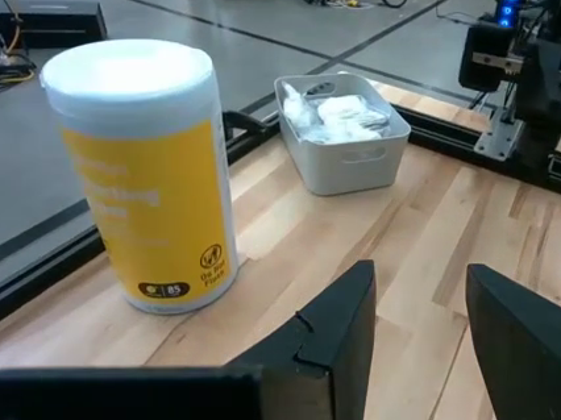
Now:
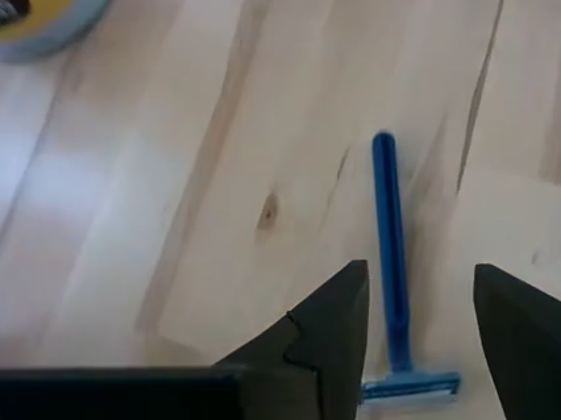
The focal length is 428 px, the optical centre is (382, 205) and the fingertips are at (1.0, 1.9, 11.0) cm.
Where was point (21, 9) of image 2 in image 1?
[182, 292]
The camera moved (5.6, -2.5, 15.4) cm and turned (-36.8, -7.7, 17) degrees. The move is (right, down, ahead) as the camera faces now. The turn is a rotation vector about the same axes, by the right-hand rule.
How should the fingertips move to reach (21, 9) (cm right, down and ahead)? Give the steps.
In image 1: (182, 292)
Lens distortion: small
Without the rotation = (182, 292) rotated by (36.8, 7.7, -17) degrees = (234, 59)
Shift in x = 234 - 21 = 213 px
Pixels from centre = 234 - 382 = -148 px
Depth = (focal length * move right - pixels from centre * move ahead) / shift = (428 * 5.6 - (-148) * 15.4) / 213 = (2396.8 - (-2279.2)) / 213 = 4676 / 213 = 22.0 cm
Right of the camera ≈ -18.8 cm
Down from the camera ≈ -10.2 cm
From the fingertips = (right, down, depth) - fingertips = (-18.8, -10.2, 22.0) - (1.0, 1.9, 11.0) = (-19.8, -12.1, 11.0) cm
If I closed now, would that point be between the fingertips? no
